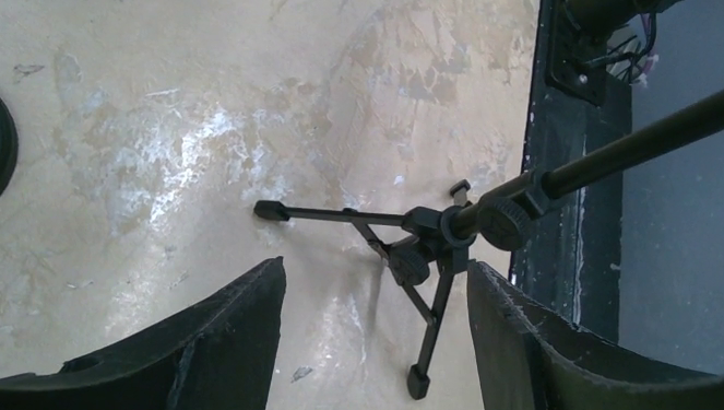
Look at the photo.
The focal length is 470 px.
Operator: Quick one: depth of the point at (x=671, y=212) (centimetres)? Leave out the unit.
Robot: 44.8
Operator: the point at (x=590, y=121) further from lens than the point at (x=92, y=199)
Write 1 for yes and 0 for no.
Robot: 1
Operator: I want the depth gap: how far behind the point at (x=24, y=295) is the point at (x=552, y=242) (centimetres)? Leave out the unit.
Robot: 13.2
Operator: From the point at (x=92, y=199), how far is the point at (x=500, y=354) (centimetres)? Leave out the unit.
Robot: 25.7
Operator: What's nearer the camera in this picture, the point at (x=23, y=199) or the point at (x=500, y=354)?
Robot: point at (x=500, y=354)
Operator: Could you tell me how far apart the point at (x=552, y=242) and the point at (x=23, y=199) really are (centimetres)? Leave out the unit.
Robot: 36.6
